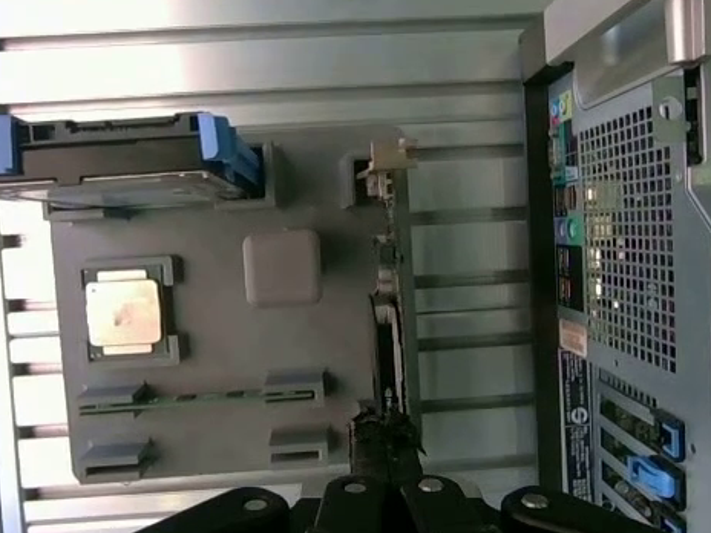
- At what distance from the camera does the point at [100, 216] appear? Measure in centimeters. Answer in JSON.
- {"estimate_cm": 33.0}
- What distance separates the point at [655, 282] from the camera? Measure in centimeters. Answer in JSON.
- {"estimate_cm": 25.4}
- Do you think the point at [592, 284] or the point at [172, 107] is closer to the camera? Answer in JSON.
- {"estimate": "point at [592, 284]"}
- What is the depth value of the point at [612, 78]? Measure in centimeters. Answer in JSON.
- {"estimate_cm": 28.2}
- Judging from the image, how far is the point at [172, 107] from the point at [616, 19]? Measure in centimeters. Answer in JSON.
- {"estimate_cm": 25.3}
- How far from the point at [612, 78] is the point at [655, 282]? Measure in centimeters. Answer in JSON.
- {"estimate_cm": 10.0}
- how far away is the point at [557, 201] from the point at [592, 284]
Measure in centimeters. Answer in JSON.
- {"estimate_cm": 6.1}
